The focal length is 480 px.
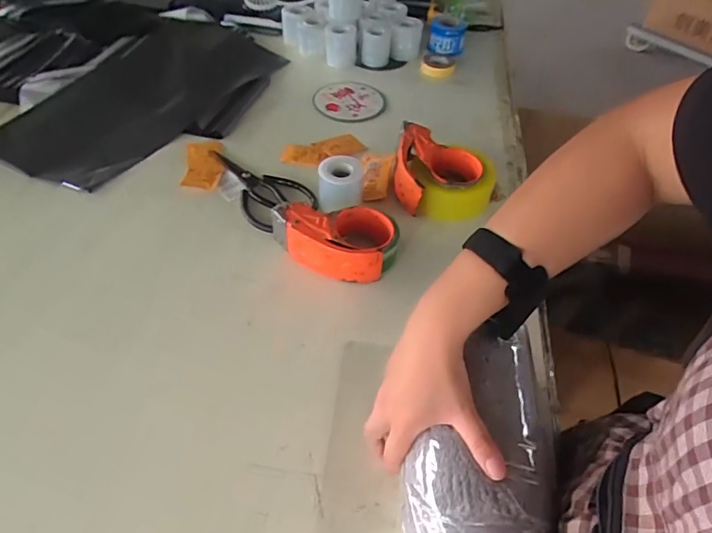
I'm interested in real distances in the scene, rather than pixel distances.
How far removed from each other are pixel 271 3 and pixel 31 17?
1.694 feet

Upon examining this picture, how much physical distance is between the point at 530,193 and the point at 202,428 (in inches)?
15.41

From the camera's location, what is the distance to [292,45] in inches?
42.38

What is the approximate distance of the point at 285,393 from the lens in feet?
1.731

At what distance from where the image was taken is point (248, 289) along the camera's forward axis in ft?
1.977

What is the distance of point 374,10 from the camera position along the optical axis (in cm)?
114.8

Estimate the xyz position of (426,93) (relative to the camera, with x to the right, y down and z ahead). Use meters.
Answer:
(0.152, -0.370, 1.035)

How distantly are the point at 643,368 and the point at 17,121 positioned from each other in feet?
3.670

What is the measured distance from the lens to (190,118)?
824 millimetres

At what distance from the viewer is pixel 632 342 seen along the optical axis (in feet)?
3.993

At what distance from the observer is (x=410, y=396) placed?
404 millimetres

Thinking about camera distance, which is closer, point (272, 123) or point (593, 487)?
point (593, 487)

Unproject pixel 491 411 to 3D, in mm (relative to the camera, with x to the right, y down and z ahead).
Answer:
(113, 122, 406)

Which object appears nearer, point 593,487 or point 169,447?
point 593,487

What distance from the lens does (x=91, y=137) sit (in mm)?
830

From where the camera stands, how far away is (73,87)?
2.825 ft

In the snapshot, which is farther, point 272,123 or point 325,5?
point 325,5

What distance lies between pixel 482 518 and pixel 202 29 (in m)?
1.165

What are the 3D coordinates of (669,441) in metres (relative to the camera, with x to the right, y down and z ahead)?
(0.161, 0.090, 0.248)

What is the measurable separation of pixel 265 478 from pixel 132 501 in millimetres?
124

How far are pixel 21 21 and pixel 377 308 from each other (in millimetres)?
1028

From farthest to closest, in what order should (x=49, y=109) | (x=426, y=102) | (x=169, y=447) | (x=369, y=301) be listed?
1. (x=426, y=102)
2. (x=49, y=109)
3. (x=369, y=301)
4. (x=169, y=447)

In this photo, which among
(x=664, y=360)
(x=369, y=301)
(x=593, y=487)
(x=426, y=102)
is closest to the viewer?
(x=593, y=487)
